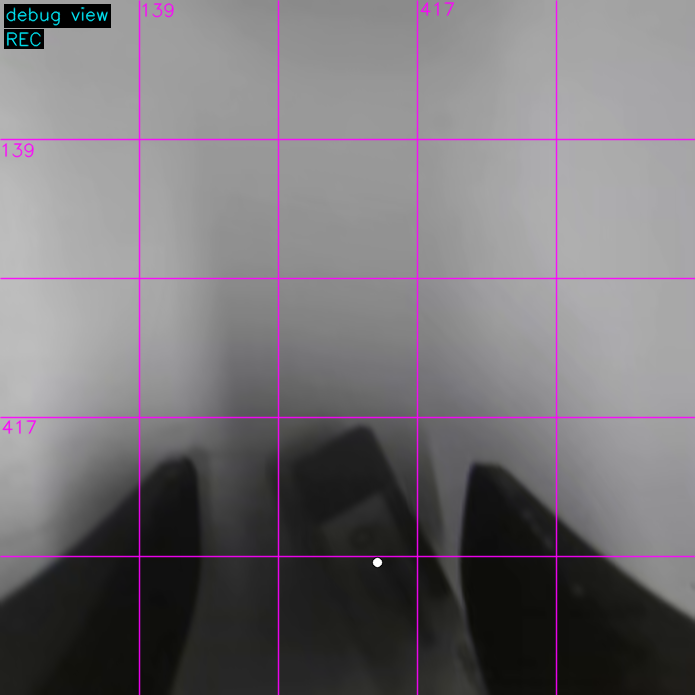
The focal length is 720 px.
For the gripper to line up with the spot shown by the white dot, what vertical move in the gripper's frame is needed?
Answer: 0.3 centimetres down in the tool frame.
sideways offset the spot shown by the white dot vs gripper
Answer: Roughly 0.8 centimetres to the right for the spot shown by the white dot.
